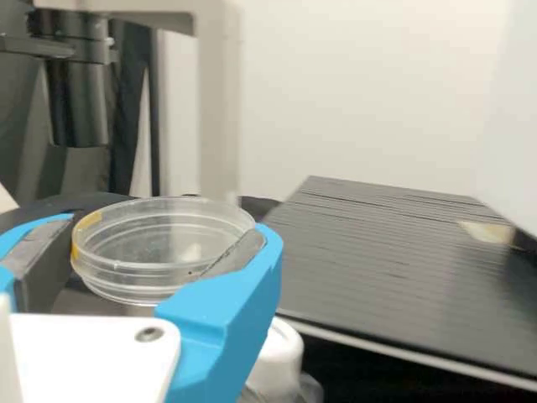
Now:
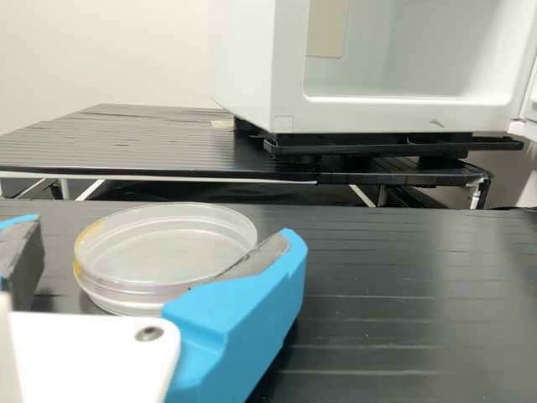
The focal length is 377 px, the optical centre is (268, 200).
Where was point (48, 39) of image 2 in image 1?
[262, 104]
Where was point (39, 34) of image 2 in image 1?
[255, 99]
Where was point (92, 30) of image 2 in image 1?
[306, 97]
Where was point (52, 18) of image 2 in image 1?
[269, 84]
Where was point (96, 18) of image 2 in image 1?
[313, 85]
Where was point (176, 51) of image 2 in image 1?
[391, 120]
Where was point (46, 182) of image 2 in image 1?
[333, 345]
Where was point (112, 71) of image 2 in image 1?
[317, 138]
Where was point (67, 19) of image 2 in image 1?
[284, 86]
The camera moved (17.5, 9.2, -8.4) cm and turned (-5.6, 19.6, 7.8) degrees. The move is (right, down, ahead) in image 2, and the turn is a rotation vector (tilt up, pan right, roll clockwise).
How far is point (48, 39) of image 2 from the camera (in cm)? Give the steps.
Same point in image 1: (262, 104)
Lens distortion: small
With the camera's turn undone = (262, 104) rotated by (5.6, -19.6, -7.8) degrees = (107, 66)
Parallax in x = 107 - 48 = 59 px
Pixels from centre = 107 - 268 = -161 px
Depth = (focal length * move right - pixels from centre * move ahead) / parallax = (377 * 17.5 - (-161) * (-8.4)) / 59 = (6597.5 - 1352.4) / 59 = 5245.1 / 59 = 88.9 cm
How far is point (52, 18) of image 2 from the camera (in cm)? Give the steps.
Same point in image 1: (269, 84)
Lens distortion: small
With the camera's turn undone = (269, 84) rotated by (5.6, -19.6, -7.8) degrees = (112, 43)
Parallax in x = 112 - 52 = 60 px
Pixels from centre = 112 - 268 = -156 px
Depth = (focal length * move right - pixels from centre * move ahead) / parallax = (377 * 17.5 - (-156) * (-8.4)) / 60 = (6597.5 - 1310.4) / 60 = 5287.1 / 60 = 88.1 cm
